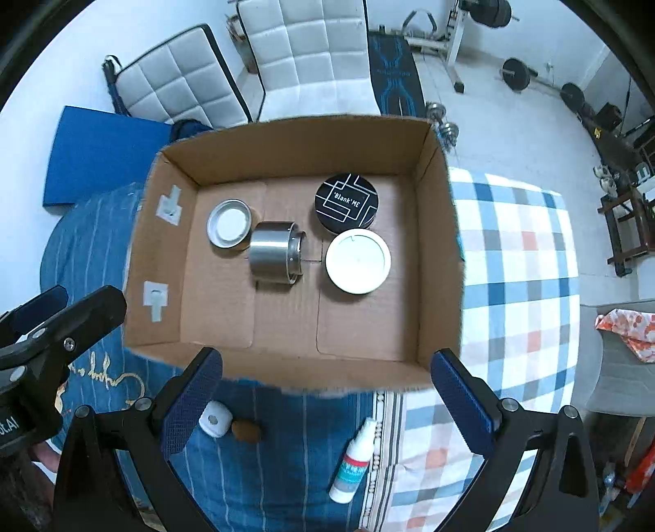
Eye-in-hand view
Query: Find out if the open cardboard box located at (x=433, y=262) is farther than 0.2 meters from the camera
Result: yes
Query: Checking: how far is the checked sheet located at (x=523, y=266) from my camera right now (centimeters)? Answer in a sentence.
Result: Relative to the camera, the checked sheet located at (x=523, y=266) sits at a depth of 27.0 centimeters.
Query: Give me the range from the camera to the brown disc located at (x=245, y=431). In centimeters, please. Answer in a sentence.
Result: The brown disc located at (x=245, y=431) sits 26.5 centimeters from the camera.
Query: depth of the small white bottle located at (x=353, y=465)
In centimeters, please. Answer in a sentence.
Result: The small white bottle located at (x=353, y=465) is at a depth of 24.0 centimeters.
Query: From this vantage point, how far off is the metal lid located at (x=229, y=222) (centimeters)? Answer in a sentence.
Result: The metal lid located at (x=229, y=222) lies at roughly 29.3 centimeters from the camera.
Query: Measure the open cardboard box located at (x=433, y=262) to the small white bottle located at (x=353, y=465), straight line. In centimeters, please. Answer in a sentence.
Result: In the real scene, the open cardboard box located at (x=433, y=262) and the small white bottle located at (x=353, y=465) are separated by 24.8 centimeters, point to point.
